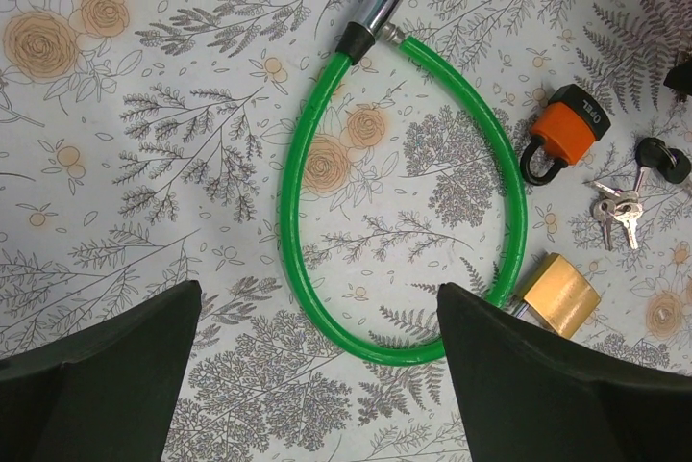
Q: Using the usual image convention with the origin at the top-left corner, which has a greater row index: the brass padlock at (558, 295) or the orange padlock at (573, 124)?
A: the brass padlock
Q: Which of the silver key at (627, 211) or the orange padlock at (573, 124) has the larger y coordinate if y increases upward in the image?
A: the orange padlock
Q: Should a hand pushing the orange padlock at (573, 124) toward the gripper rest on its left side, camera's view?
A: no
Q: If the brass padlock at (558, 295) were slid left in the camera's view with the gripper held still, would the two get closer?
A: yes
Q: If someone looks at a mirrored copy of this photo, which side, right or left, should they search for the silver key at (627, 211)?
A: left
